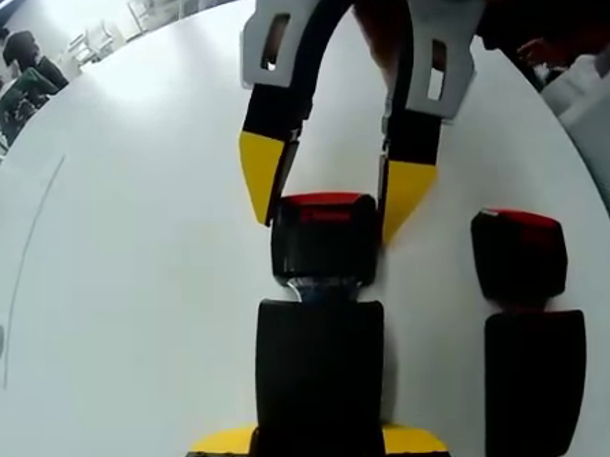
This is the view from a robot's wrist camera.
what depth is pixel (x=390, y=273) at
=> 5.5 inches
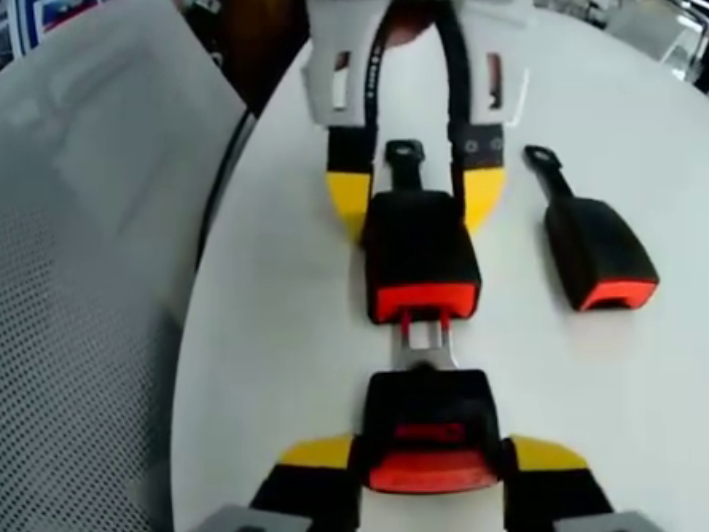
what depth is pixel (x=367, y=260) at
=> 5.9 inches
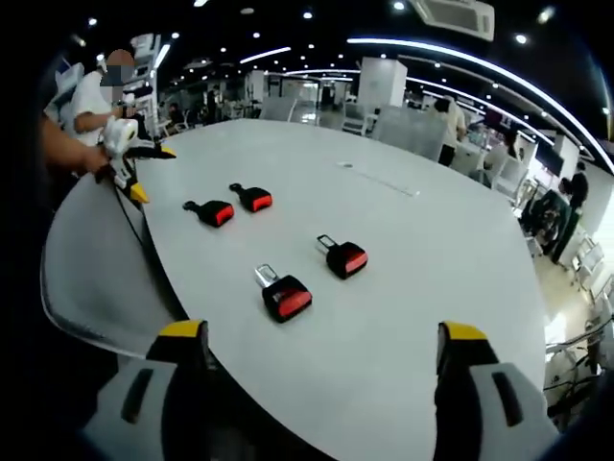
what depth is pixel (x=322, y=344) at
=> 8.1 inches
